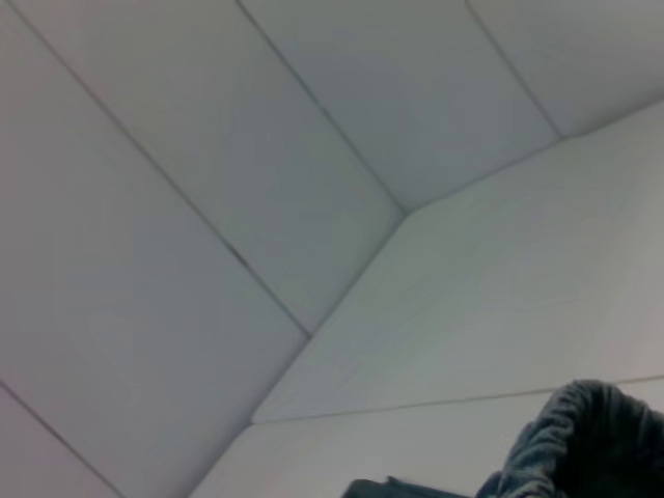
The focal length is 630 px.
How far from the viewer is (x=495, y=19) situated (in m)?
0.882

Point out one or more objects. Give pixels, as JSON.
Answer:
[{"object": "crinkled waist", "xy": [581, 442]}]

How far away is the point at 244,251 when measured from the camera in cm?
106.7

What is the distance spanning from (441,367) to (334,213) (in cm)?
53.5

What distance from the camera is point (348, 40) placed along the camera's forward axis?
1.042m

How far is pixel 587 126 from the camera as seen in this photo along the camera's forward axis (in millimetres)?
923

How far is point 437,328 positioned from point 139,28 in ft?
2.223

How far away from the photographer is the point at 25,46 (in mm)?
916

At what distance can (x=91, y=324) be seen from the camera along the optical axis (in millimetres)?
908

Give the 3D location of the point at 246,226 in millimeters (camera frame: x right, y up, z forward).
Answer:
(-158, 41, 1078)

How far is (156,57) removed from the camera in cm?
103.3

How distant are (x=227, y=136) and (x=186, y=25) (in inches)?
7.77

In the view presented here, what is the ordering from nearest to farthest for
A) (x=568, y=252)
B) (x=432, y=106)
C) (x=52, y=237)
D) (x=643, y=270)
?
(x=643, y=270) → (x=568, y=252) → (x=52, y=237) → (x=432, y=106)

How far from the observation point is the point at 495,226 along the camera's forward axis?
937 mm

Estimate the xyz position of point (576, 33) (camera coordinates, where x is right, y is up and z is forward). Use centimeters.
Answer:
(31.4, 28.6, 83.7)

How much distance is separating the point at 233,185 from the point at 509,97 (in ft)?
1.543

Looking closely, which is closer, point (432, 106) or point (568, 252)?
point (568, 252)

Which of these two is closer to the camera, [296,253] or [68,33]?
[68,33]
